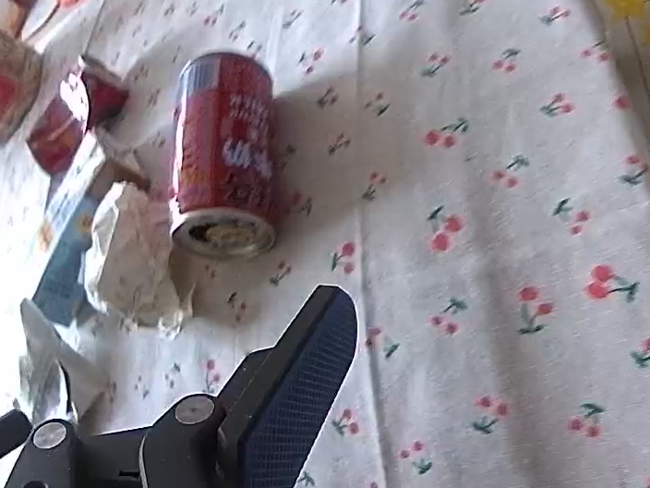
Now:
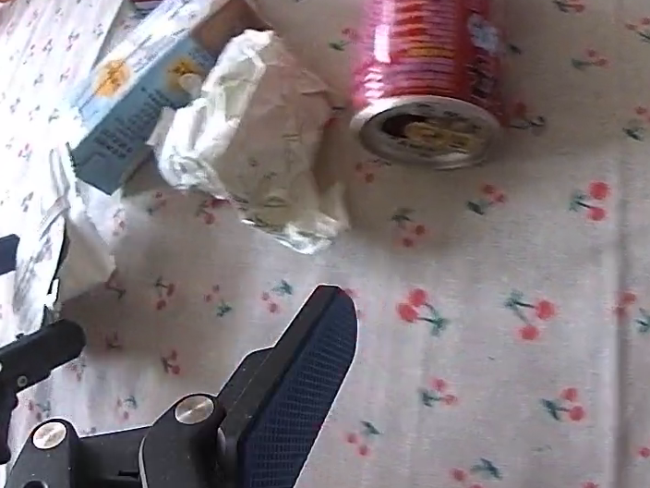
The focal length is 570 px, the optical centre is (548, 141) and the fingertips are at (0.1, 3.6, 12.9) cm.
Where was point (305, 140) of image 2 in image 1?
[160, 257]
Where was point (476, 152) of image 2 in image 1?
[263, 240]
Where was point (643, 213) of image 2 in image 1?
[379, 260]
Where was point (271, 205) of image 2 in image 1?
[146, 309]
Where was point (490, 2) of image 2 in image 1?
[244, 125]
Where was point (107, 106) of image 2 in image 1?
[45, 261]
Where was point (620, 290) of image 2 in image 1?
[368, 326]
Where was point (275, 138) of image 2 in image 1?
[136, 260]
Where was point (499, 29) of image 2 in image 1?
[254, 143]
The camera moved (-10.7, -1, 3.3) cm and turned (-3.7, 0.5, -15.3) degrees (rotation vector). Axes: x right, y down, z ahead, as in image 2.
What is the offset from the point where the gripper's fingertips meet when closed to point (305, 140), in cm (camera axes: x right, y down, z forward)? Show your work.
In image 1: (160, 257)
Lens distortion: too large to triangulate
Estimated depth: about 18.5 cm
Right of the camera: about -8.4 cm
Down from the camera: about 0.0 cm
From the fingertips = (right, down, depth) - fingertips = (-8.4, 0.0, 18.5) - (0.1, 3.6, 12.9) = (-8.5, -3.6, 5.6) cm
Between the fingers? no
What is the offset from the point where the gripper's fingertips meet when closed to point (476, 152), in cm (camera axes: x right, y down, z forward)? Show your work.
In image 1: (263, 240)
Lens distortion: too large to triangulate
Estimated depth: about 19.1 cm
Right of the camera = (x - centre x) * depth / focal length = (476 - 548) * 19.1 / 570 = -2.4 cm
Down from the camera = (y - centre y) * depth / focal length = (152 - 141) * 19.1 / 570 = 0.4 cm
From the fingertips = (right, down, depth) - fingertips = (-2.4, 0.4, 19.1) - (0.1, 3.6, 12.9) = (-2.5, -3.2, 6.2) cm
Between the fingers? no
